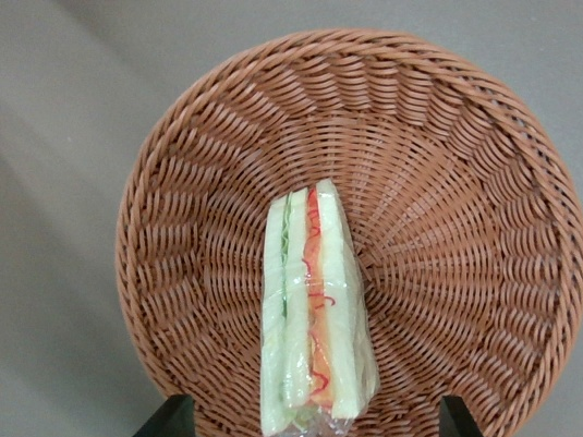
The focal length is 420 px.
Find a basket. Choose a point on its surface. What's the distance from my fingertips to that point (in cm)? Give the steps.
Where the fingertips would meet: pixel (320, 402), depth ~ 16.3 cm
Basket: pixel (478, 218), depth ~ 28.3 cm
Ahead = object depth - fingertip depth = 28.3 - 16.3 = 12.0 cm
Right of the fingertips ~ 9.7 cm
Down from the fingertips ~ -8.5 cm
Distance = sqrt(ahead**2 + right**2 + down**2) = sqrt(12.0**2 + 9.7**2 + (-8.5)**2) = 17.6 cm
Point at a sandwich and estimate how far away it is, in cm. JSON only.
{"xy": [311, 316], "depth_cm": 22.2}
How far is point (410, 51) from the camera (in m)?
0.232
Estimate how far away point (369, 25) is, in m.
0.279
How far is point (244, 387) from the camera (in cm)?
31.9
